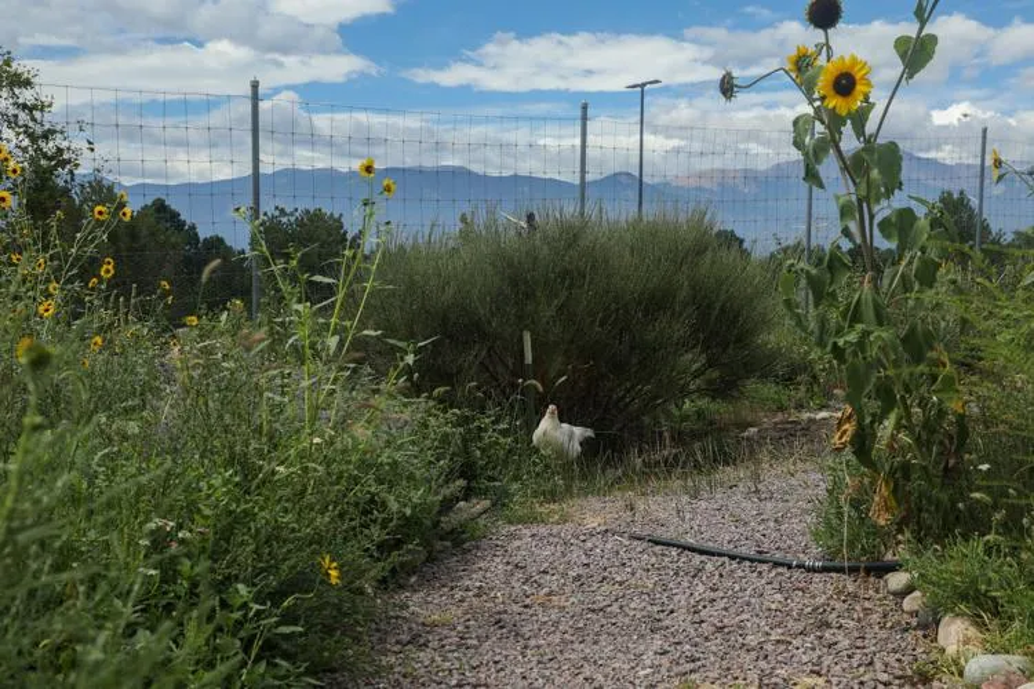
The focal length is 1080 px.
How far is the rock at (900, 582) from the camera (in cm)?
328.5
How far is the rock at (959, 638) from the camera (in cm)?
288.9
